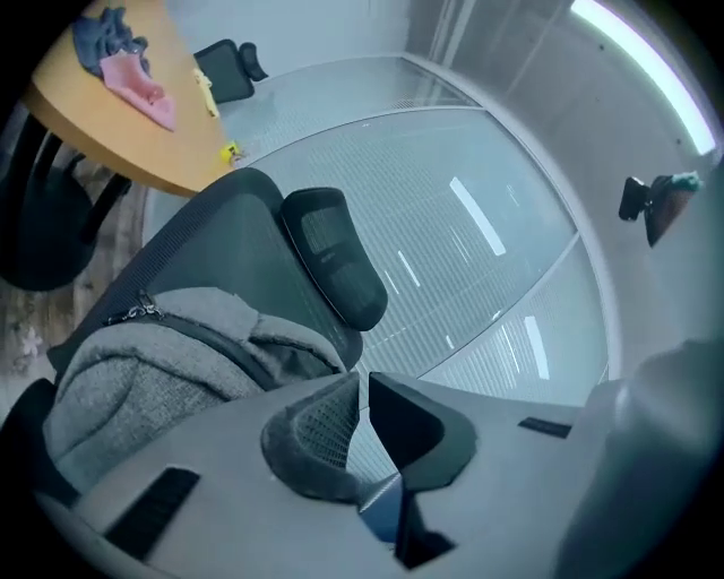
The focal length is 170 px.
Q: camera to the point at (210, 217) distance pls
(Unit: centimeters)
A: About 19.8 cm from the camera.
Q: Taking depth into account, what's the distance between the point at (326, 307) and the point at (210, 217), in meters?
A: Close to 0.285 m.
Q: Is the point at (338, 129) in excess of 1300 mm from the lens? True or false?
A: False.
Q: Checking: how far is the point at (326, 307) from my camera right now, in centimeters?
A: The point at (326, 307) sits about 39.0 cm away.
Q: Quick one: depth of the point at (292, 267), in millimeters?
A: 321 mm, roughly.
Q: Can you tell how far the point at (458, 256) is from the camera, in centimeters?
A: Roughly 56.8 cm from the viewpoint.
